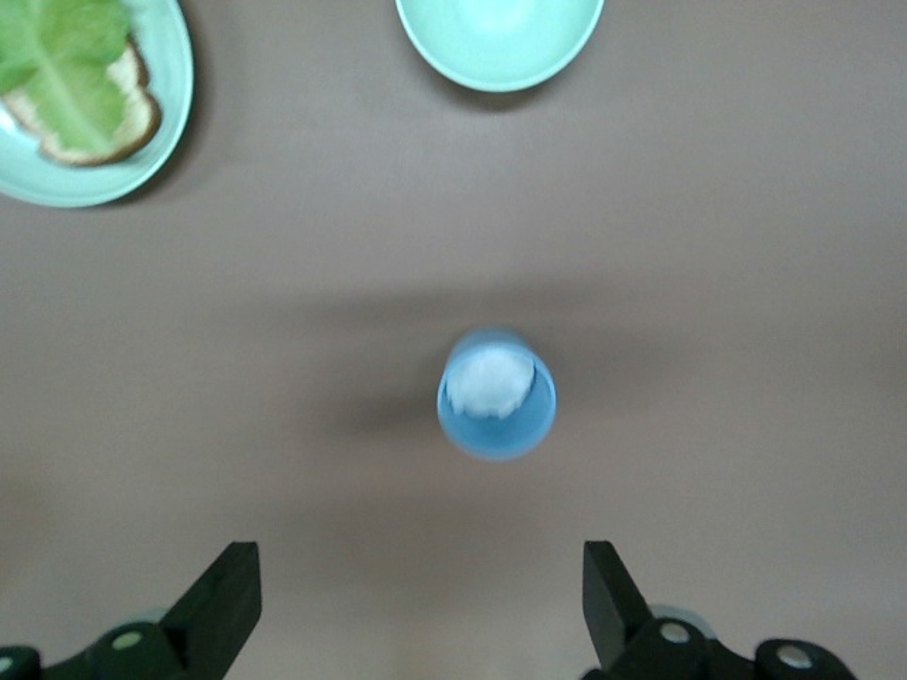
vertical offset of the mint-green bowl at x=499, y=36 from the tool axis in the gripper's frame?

up 26.1 centimeters

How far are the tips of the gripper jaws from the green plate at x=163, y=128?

roughly 38.3 centimeters

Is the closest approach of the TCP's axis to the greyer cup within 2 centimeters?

no

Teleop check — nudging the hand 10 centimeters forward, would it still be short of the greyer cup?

yes

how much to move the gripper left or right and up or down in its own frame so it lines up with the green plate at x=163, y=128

left 20.6 centimeters, up 20.1 centimeters

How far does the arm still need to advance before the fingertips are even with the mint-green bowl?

roughly 24.6 centimeters

